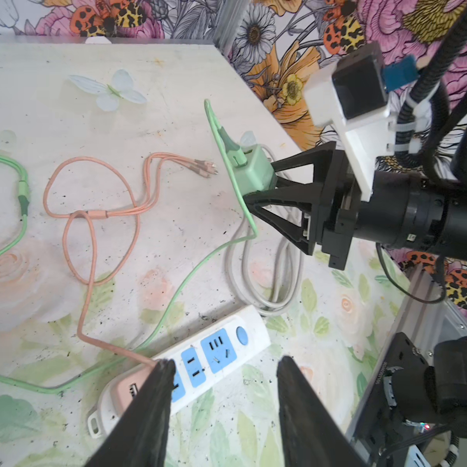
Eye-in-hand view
Prompt: To avoid the plug near (250,171), does the gripper need to move down or up in the image?
Response: Down

Prompt: State whether the plug near (250,171) appears to the right or left of the fingertips in the image.
Response: Right

Prompt: Would the fingertips end up short of the plug near (250,171) if the gripper moved forward exactly 0.1 m?
Response: Yes

Prompt: In image coordinates, must the white power strip near (250,323) move up or down to reach the plug near (250,171)?
Response: Up

Prompt: Can you confirm whether the white power strip near (250,323) is to the right of the gripper?
Response: Yes

